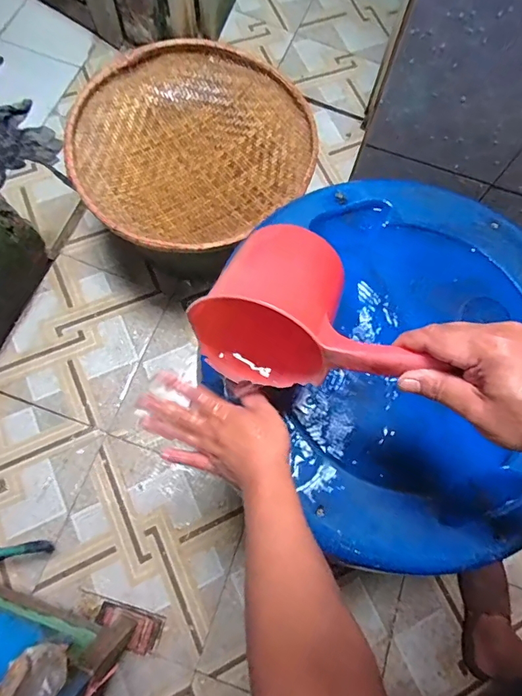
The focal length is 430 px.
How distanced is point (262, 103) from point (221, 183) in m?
0.231

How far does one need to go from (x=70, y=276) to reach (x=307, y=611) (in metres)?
1.120

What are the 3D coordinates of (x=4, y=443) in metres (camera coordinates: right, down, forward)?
(-0.630, 0.235, 1.056)

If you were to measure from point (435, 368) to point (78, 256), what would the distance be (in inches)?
44.36

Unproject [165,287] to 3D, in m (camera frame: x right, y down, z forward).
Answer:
(-0.267, -0.169, 1.209)

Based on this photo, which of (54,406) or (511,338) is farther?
(54,406)

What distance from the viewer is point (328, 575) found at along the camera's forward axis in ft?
1.144

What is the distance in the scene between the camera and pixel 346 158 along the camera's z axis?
136.6 cm

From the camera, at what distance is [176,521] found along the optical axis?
104.1 cm

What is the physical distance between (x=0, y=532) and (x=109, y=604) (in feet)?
0.990

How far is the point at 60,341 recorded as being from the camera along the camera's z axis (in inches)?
45.27

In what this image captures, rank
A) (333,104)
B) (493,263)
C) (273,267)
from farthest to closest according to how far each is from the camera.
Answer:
(333,104) > (493,263) > (273,267)

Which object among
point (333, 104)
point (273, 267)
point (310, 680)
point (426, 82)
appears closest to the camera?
point (310, 680)

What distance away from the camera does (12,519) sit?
1.004m

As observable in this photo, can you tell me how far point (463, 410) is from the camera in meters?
0.306

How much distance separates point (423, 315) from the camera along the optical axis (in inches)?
23.43

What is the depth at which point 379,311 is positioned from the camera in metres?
0.594

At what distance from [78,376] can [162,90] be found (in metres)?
0.753

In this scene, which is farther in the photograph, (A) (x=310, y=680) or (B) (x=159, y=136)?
(B) (x=159, y=136)

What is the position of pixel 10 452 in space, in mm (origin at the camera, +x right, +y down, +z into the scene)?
(-614, 256, 1055)

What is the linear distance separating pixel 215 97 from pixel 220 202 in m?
0.304

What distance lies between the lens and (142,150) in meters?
1.038

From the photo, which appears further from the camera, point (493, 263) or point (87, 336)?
point (87, 336)
